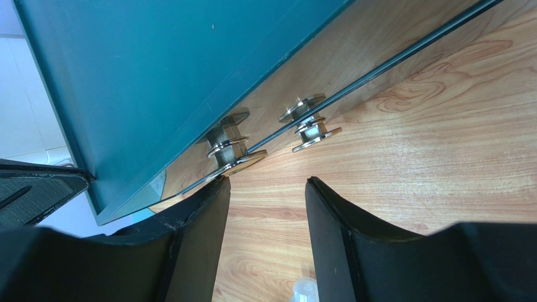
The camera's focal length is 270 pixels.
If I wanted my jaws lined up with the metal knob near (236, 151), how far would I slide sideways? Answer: left by 12 mm
